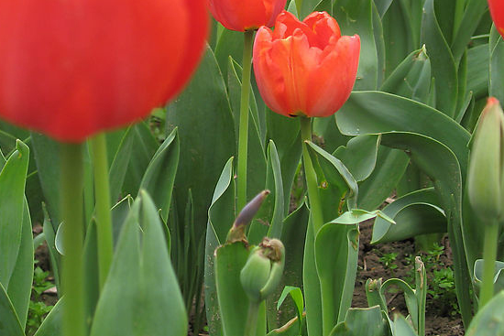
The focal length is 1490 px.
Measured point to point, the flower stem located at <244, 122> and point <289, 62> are 8.3 centimeters apart.
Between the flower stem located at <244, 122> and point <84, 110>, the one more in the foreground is point <84, 110>.
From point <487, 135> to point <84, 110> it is 15.1 centimeters.
